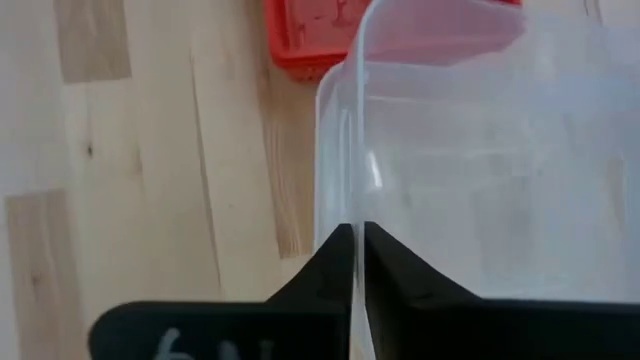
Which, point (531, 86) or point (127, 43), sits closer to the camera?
point (127, 43)

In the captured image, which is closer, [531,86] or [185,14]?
[185,14]

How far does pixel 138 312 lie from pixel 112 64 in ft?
0.854

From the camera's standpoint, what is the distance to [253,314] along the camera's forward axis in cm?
3.6

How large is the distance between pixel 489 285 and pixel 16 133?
36.7 cm

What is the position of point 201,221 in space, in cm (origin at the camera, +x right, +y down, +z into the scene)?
(-8.8, 2.8, 23.5)

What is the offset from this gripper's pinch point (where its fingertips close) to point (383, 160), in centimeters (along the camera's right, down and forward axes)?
(3.6, -3.6, 14.1)

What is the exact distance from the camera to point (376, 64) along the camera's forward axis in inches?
8.14

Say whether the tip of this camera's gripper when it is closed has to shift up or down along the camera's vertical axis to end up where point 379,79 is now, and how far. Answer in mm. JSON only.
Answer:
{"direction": "up", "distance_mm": 88}

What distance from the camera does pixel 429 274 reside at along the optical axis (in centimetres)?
6.9

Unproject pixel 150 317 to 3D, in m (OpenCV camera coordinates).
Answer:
(-0.019, 0.015, 0.036)

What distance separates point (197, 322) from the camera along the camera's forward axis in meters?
0.036

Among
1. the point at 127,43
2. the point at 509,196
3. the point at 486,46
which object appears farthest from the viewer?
the point at 509,196

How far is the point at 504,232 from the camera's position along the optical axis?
26.5 centimetres

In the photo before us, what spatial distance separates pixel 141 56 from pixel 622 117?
407mm

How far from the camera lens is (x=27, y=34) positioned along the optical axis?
0.752ft

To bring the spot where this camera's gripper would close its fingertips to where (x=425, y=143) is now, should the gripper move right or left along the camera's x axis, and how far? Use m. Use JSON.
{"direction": "right", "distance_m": 0.070}

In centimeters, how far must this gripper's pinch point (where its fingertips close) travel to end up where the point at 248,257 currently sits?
14.8

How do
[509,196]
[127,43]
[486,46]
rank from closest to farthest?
[486,46]
[127,43]
[509,196]

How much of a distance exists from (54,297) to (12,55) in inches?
6.75

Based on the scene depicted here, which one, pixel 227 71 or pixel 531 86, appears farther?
pixel 531 86

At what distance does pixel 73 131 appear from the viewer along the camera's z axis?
22.9cm

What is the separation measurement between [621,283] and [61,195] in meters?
0.449

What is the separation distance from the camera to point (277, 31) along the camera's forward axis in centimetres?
21.3

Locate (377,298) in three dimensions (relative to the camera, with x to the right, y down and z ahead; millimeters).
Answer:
(12, 26, 72)

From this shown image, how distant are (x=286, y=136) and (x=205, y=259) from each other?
10.8 cm

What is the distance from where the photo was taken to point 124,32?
238 millimetres
